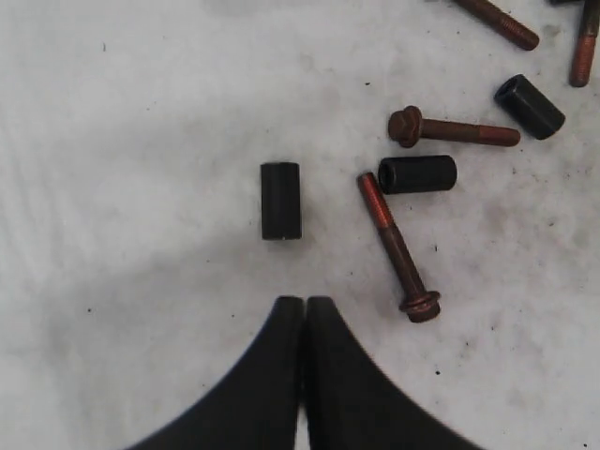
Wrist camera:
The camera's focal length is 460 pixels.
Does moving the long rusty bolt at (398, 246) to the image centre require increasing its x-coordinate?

No

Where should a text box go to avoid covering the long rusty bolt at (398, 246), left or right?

Left

